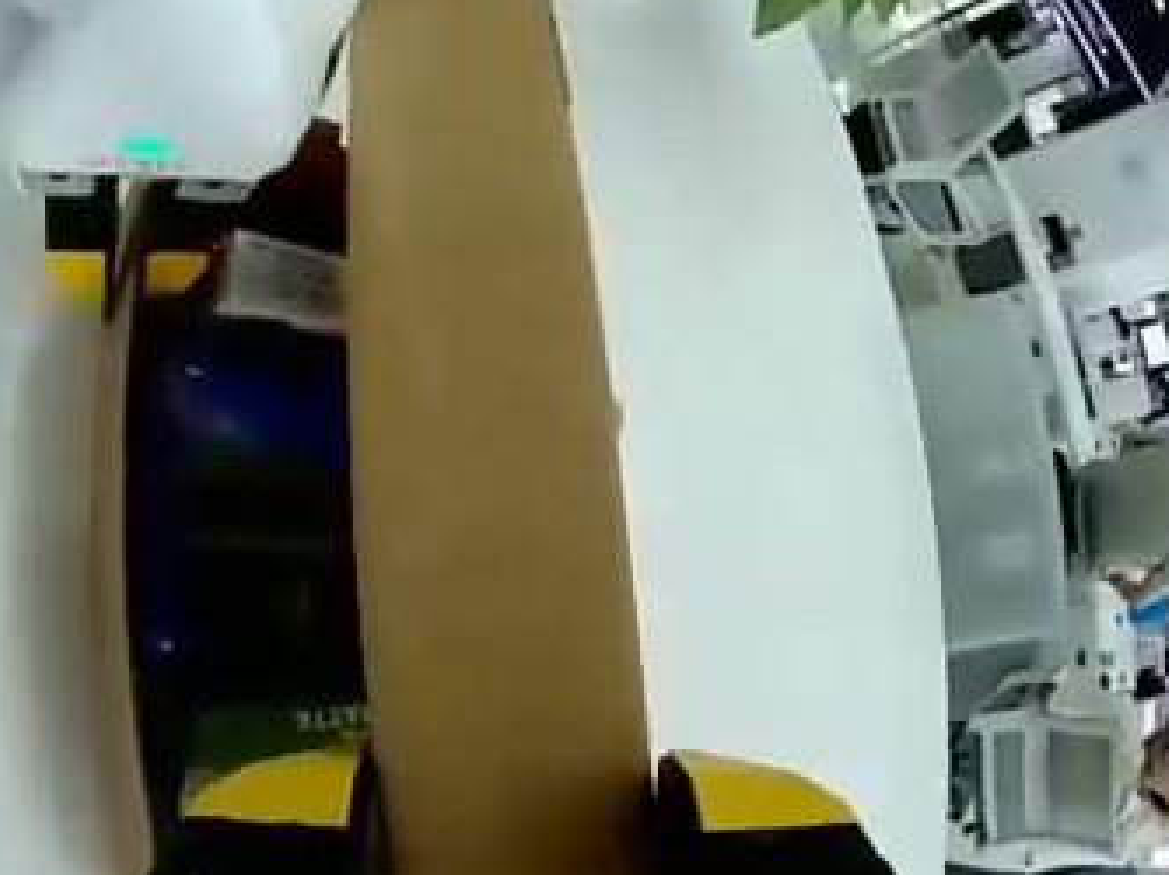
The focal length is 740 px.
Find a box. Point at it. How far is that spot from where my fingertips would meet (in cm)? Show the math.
Where the fingertips would meet: at (545, 725), depth ≈ 12.8 cm
Box: at (488, 484), depth ≈ 10.6 cm
Ahead = object depth - fingertip depth = 10.6 - 12.8 = -2.2 cm
Right of the fingertips ≈ -1.1 cm
Down from the fingertips ≈ -4.7 cm
Straight-line distance = sqrt(ahead^2 + right^2 + down^2) = sqrt((-2.2)^2 + (-1.1)^2 + (-4.7)^2) = 5.3 cm
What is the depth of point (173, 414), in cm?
21.4
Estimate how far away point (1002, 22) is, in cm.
401.7
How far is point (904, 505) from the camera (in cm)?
69.6
